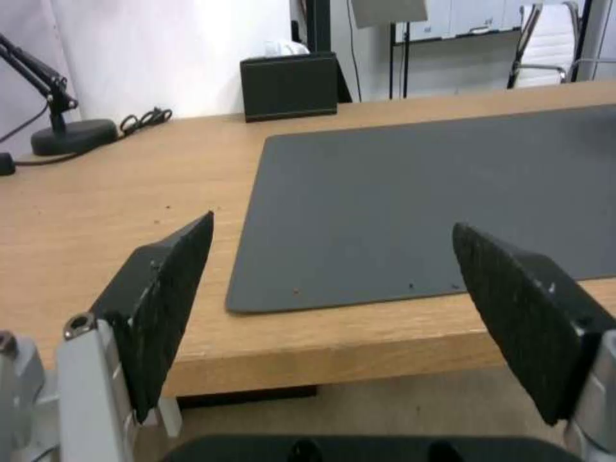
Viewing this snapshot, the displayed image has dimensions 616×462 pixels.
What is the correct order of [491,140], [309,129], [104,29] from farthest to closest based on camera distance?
[104,29], [309,129], [491,140]

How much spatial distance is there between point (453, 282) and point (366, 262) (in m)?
0.059

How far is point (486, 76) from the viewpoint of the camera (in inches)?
117.24

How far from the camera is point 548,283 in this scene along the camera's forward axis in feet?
0.266

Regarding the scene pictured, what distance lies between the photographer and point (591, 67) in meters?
2.778

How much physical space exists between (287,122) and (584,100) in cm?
58.5

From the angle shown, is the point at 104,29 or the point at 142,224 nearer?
the point at 142,224

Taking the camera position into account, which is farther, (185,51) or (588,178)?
(185,51)

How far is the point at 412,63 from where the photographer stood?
2915 millimetres

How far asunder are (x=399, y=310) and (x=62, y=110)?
70.5 cm

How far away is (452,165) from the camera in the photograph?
373 millimetres

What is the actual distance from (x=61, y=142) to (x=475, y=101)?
82.8cm

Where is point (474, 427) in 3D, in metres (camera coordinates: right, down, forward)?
(0.539, 0.477, 1.002)

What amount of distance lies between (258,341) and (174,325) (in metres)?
0.095

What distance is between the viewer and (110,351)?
7.0cm

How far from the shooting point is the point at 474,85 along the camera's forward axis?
3.000 metres

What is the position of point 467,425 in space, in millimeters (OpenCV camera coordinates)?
(518, 474, 1007)

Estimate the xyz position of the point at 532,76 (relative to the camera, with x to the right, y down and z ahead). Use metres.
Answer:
(1.542, -0.804, 2.131)

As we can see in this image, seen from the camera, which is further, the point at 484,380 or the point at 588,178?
the point at 484,380

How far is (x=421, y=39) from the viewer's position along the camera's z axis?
2.668 meters

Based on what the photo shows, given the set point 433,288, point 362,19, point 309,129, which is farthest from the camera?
point 362,19

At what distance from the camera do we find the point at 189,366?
0.181 m

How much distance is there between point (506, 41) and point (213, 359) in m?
3.574
